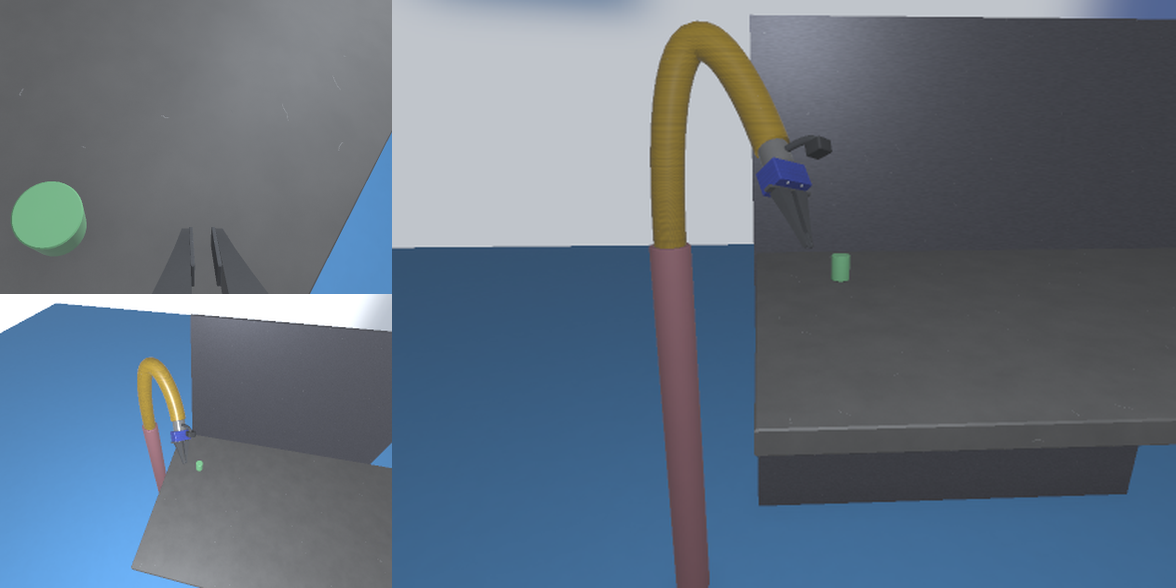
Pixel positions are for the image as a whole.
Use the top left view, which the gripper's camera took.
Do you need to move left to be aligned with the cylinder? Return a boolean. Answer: True
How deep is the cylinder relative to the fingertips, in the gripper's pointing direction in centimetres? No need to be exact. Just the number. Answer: 1
